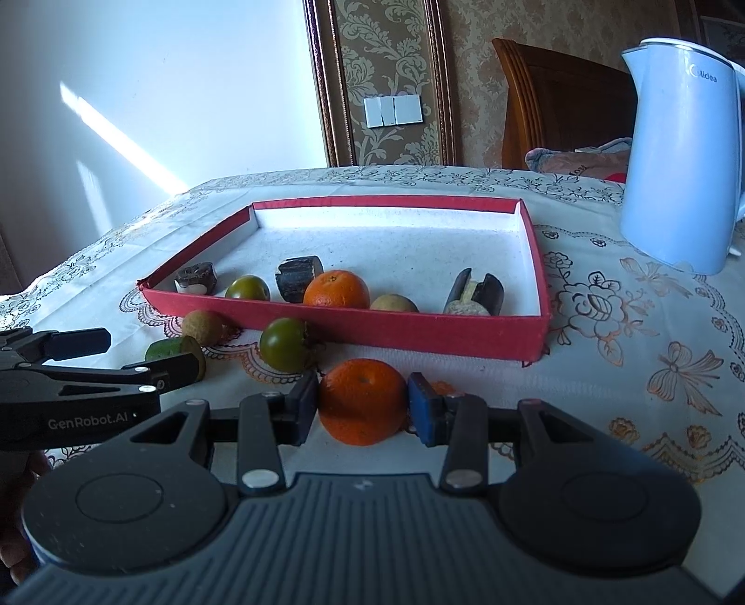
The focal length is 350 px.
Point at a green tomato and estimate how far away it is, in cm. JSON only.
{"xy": [284, 345], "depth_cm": 19.4}
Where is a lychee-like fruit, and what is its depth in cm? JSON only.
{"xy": [203, 327], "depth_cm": 22.7}
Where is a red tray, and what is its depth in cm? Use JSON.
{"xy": [419, 333], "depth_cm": 19.4}
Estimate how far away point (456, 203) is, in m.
0.332
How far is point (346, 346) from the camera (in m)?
0.218
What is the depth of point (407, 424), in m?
0.163
